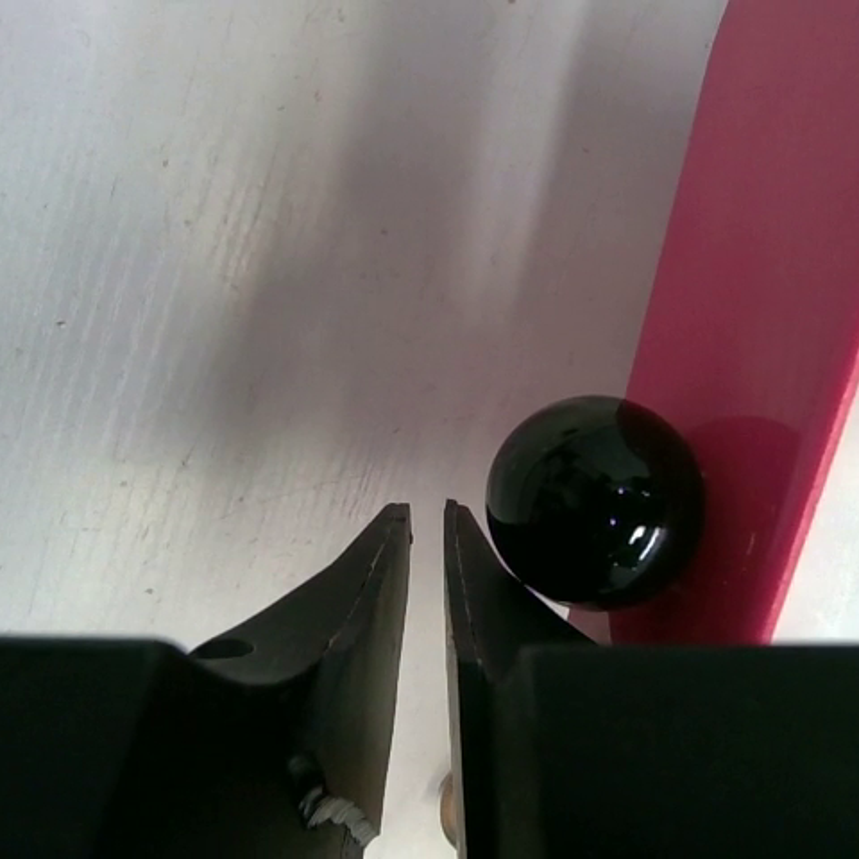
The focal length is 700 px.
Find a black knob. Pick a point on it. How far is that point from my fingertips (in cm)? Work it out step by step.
Where the fingertips would meet: at (425, 518), depth ≈ 14.9 cm
Black knob: at (595, 493), depth ≈ 9.3 cm
Ahead = object depth - fingertip depth = 9.3 - 14.9 = -5.6 cm
Right of the fingertips ≈ 2.5 cm
Down from the fingertips ≈ -1.0 cm
Distance = √(ahead² + right² + down²) = √((-5.6)² + 2.5² + (-1.0)²) = 6.2 cm
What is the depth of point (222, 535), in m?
0.20
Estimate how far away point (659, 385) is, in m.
0.12
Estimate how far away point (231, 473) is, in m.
0.19
